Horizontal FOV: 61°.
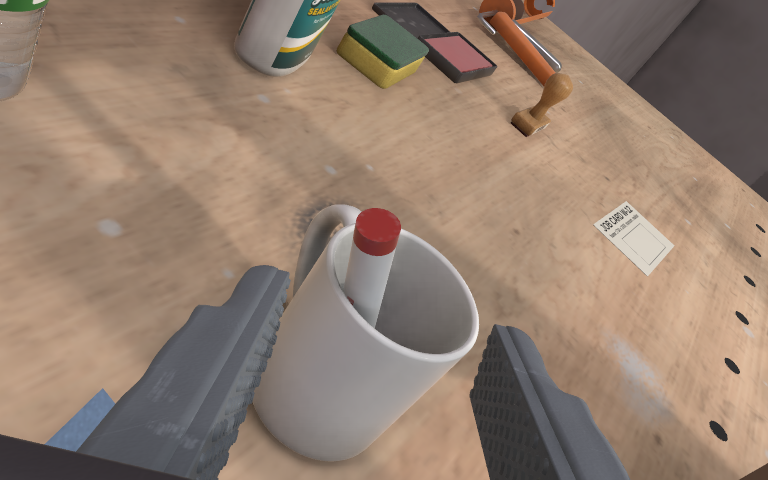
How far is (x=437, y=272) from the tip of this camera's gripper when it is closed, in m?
0.15

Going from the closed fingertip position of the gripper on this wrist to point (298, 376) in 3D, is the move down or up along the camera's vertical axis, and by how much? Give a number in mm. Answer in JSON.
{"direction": "down", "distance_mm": 34}

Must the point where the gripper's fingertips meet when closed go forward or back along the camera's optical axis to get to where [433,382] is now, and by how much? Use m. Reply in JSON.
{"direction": "forward", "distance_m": 0.108}

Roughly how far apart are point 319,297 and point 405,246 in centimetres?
6.6

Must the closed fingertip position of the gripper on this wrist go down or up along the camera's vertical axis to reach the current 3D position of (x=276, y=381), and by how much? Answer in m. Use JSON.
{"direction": "down", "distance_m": 0.039}

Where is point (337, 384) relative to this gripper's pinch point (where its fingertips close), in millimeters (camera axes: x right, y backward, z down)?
(-19, -99, 35)

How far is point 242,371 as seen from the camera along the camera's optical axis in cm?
12.2

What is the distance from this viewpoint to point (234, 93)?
51.3 centimetres

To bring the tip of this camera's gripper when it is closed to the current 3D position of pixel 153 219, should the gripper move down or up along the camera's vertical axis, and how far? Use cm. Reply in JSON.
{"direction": "up", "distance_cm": 3.9}

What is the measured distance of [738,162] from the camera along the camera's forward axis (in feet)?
12.19

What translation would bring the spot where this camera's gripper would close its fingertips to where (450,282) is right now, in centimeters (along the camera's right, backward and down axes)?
(3.3, -14.0, -0.6)

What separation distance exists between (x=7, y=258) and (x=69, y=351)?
2.28 inches

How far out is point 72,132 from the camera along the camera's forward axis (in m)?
0.39

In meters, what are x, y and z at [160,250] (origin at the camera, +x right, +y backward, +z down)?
(-0.124, -0.364, 0.006)

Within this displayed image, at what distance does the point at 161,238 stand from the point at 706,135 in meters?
3.97

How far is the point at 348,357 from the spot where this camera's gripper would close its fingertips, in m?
0.09

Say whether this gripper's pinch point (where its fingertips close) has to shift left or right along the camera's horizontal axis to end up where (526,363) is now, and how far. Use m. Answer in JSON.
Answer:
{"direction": "right", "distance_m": 0.035}

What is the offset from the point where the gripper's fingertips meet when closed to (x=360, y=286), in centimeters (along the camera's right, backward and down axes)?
(-0.9, -7.7, -0.8)

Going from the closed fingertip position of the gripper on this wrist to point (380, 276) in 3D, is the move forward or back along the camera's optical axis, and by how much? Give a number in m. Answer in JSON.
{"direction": "forward", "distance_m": 0.073}

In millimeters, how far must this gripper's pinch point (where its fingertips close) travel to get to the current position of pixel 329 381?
108
